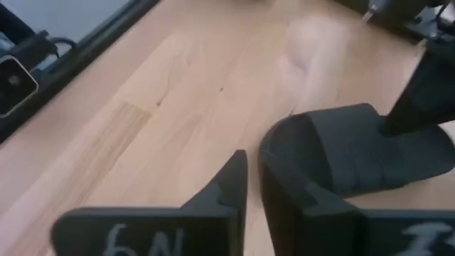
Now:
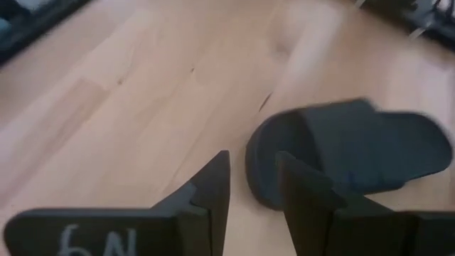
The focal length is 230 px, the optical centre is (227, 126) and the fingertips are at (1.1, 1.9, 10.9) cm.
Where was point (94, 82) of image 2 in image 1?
[135, 105]
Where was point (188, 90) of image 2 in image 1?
[220, 107]
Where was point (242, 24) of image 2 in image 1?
[261, 43]
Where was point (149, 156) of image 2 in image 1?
[193, 169]
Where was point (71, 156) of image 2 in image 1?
[123, 173]
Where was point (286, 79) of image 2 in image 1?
[306, 92]
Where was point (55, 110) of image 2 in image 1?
[105, 132]
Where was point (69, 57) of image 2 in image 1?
[112, 83]
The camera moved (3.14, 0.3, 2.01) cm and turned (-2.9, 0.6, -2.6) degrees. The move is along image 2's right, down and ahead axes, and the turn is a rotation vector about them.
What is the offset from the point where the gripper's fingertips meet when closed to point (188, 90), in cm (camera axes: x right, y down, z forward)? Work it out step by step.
In image 1: (220, 107)
Lens distortion: small
Corrected for the turn = (220, 107) rotated by (2.9, -0.6, 2.6) degrees = (219, 95)
Shift in x = 219 - 188 = 31 px
Pixels from centre = 219 - 227 = -8 px
Depth = (focal length * move right - pixels from centre * move ahead) / shift = (230 * 3.14 - (-8) * 2.01) / 31 = (722.2 - (-16.08)) / 31 = 738.28 / 31 = 23.8 cm
Right of the camera = (x - centre x) * depth / focal length = (188 - 227) * 23.8 / 230 = -4.0 cm
Down from the camera = (y - centre y) * depth / focal length = (90 - 126) * 23.8 / 230 = -3.7 cm
From the fingertips = (right, down, depth) - fingertips = (-4.0, -3.7, 23.8) - (1.1, 1.9, 10.9) = (-5.1, -5.6, 12.9) cm
If I closed now, would that point be between the fingertips? no
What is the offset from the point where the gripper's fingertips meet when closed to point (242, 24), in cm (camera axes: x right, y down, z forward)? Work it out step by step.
In image 1: (261, 43)
Lens distortion: small
Corrected for the turn = (261, 43) rotated by (2.9, -0.6, 2.6) degrees = (263, 31)
Shift in x = 263 - 242 = 21 px
Pixels from centre = 263 - 227 = 36 px
Depth = (focal length * move right - pixels from centre * move ahead) / shift = (230 * 3.14 - 36 * 2.01) / 21 = (722.2 - 72.36) / 21 = 649.84 / 21 = 30.9 cm
Right of the camera = (x - centre x) * depth / focal length = (242 - 227) * 30.9 / 230 = 2.0 cm
Down from the camera = (y - centre y) * depth / focal length = (24 - 126) * 30.9 / 230 = -13.7 cm
From the fingertips = (right, down, depth) - fingertips = (2.0, -13.7, 30.9) - (1.1, 1.9, 10.9) = (0.9, -15.6, 20.0) cm
If I closed now, would that point be between the fingertips? no
